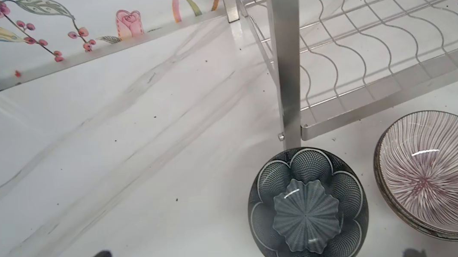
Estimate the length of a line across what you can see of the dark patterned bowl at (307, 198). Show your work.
Real size ≈ 11.4 cm
Edge pixels: (248, 212), (368, 212)
Size in the image = 368 - 248 = 120 px
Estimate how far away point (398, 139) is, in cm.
31.2
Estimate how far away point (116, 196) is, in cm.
37.1
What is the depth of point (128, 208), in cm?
36.1
